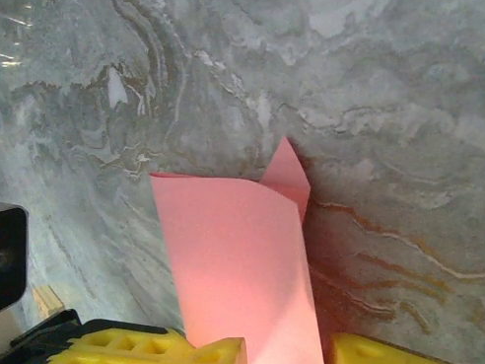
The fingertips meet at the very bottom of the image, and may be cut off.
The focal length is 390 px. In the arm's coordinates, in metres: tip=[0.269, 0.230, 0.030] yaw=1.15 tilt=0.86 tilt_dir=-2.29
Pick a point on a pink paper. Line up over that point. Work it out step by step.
Pink paper: pixel (234, 232)
Going straight down, the gripper lands at: (318, 336)
Offset right in the picture ~ -0.033 m
Offset up in the picture ~ 0.022 m
Picture right, in the arm's axes = (cos(yaw), sin(yaw)) = (cos(1.15), sin(1.15)) = (0.408, 0.913)
Picture up, in the arm's axes = (-sin(yaw), cos(yaw)) = (-0.913, 0.408)
Move = offset right * picture right + offset up * picture up = -0.033 * (0.408, 0.913) + 0.022 * (-0.913, 0.408) = (-0.034, -0.021) m
Goal = tip + move = (0.269, 0.230) + (-0.034, -0.021) = (0.235, 0.209) m
Distance to move = sqrt((-0.034)**2 + (-0.021)**2) = 0.040 m
Lined up before moving (within 0.02 m)? 0.040 >= 0.02, so no
